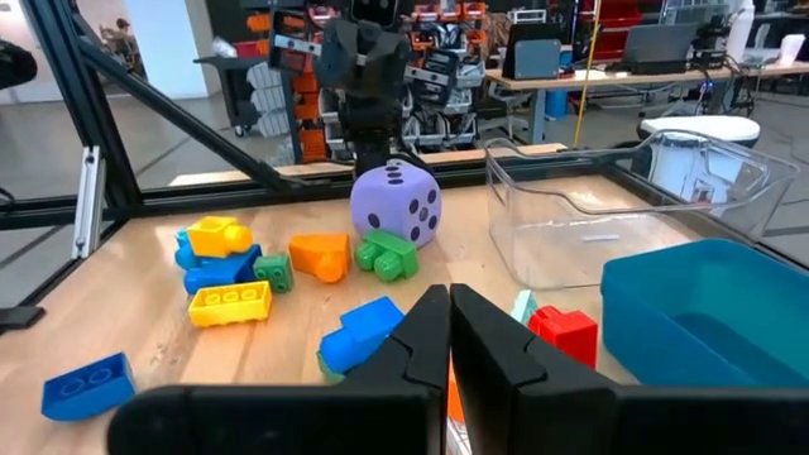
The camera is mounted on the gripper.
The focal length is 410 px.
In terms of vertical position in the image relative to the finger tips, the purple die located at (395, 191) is further up.
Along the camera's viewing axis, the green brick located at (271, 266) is 39 centimetres out.
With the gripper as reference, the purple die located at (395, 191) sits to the left.
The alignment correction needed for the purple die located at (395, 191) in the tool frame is 2 centimetres to the left and 6 centimetres down.
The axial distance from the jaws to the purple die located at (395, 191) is 32 centimetres.
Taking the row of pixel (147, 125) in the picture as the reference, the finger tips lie below it.
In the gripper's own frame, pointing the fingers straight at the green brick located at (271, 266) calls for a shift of 14 centimetres to the left and 11 centimetres down.
